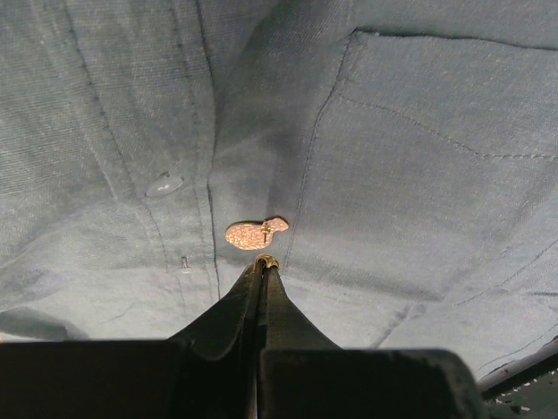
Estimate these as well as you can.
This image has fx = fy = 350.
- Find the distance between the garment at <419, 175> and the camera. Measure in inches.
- Approximately 4.9 inches.
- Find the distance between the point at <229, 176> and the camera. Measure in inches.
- Approximately 5.0 inches.
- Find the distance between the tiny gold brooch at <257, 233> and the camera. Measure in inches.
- Approximately 6.5 inches.
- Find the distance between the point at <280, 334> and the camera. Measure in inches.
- Approximately 3.1 inches.
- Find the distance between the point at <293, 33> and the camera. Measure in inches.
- Approximately 3.1 inches.
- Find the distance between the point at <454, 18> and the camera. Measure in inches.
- Approximately 3.1 inches.
